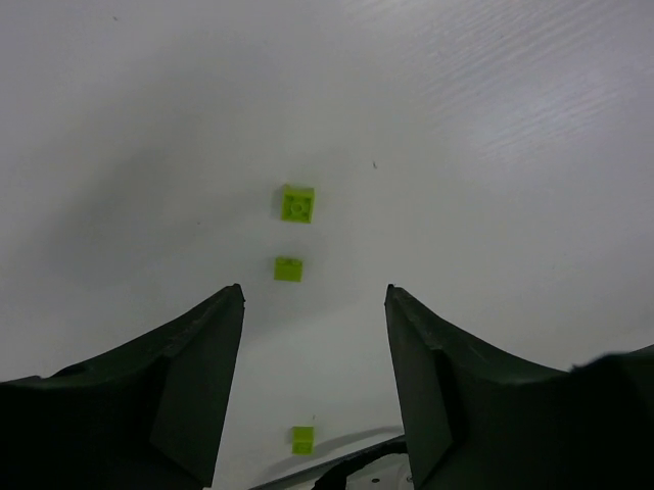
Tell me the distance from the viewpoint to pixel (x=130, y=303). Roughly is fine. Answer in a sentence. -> In camera coordinates, pixel (x=130, y=303) has a depth of 24 centimeters.
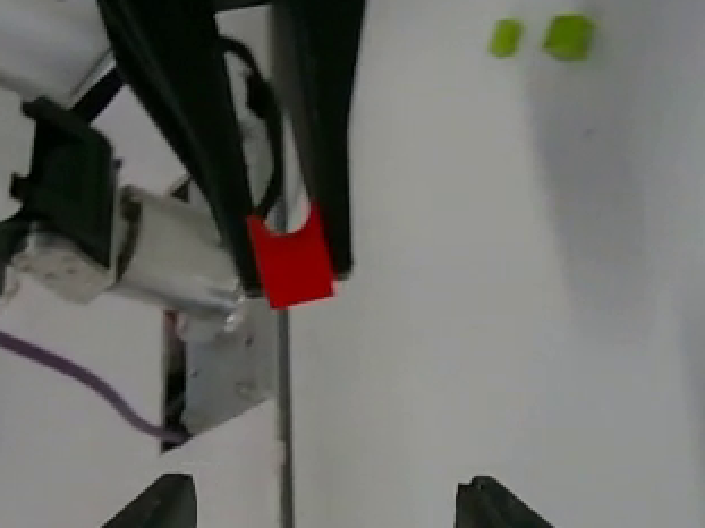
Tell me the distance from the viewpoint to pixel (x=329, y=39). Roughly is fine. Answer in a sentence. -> In camera coordinates, pixel (x=329, y=39) has a depth of 20 centimeters.
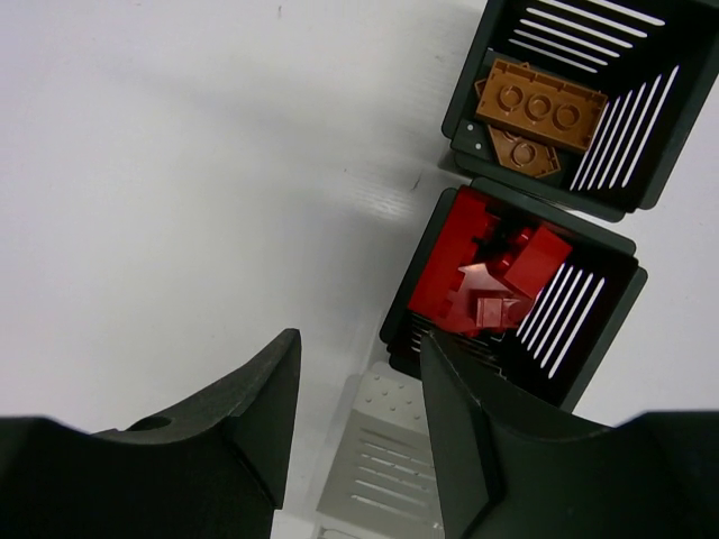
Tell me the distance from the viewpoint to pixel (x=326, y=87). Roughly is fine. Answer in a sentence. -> In camera coordinates, pixel (x=326, y=87) has a depth of 27 centimeters.
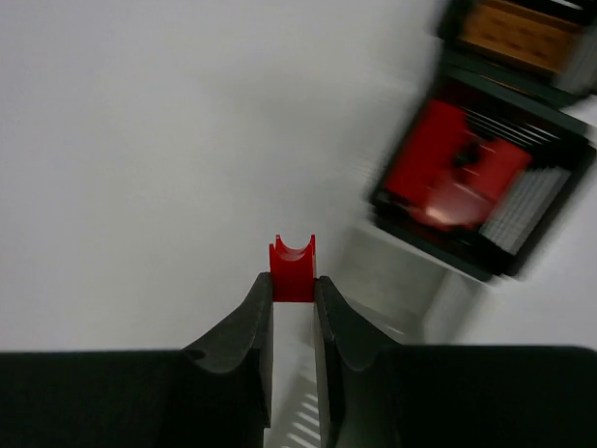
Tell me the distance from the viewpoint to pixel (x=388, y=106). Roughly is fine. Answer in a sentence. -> In camera coordinates, pixel (x=388, y=106) has a depth of 29 centimeters.
